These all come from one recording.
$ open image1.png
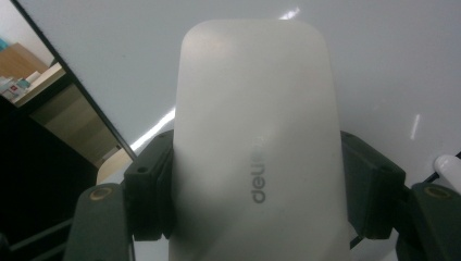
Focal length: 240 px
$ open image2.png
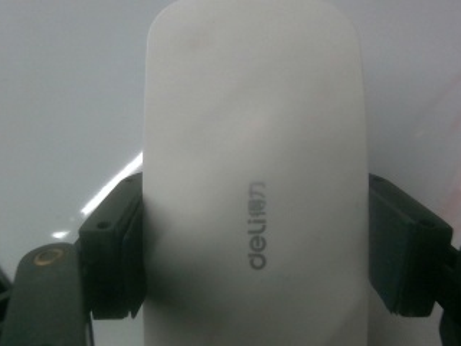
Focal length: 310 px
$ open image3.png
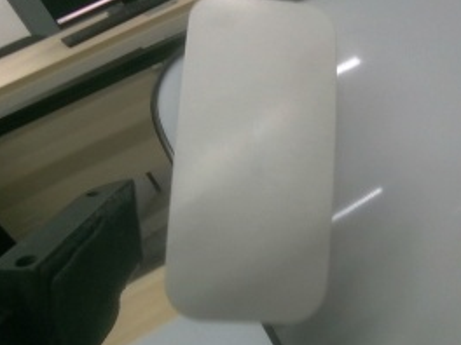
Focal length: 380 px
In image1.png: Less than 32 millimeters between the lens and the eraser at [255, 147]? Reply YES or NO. NO
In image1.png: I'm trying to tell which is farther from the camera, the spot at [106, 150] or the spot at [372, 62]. the spot at [106, 150]
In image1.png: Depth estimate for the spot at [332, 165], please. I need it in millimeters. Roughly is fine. 81 millimeters
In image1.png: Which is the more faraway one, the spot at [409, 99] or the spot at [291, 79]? the spot at [409, 99]
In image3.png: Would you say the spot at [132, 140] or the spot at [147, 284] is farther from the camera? the spot at [132, 140]
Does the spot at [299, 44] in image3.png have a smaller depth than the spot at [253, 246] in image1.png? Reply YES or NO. NO
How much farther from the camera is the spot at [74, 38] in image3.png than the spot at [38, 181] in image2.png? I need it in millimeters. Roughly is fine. 1324 millimeters
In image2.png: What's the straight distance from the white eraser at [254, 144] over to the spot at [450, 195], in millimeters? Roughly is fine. 82 millimeters
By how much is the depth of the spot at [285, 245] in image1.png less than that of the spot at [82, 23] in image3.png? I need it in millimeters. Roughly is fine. 1595 millimeters
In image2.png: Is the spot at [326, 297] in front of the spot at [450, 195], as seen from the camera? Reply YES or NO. YES
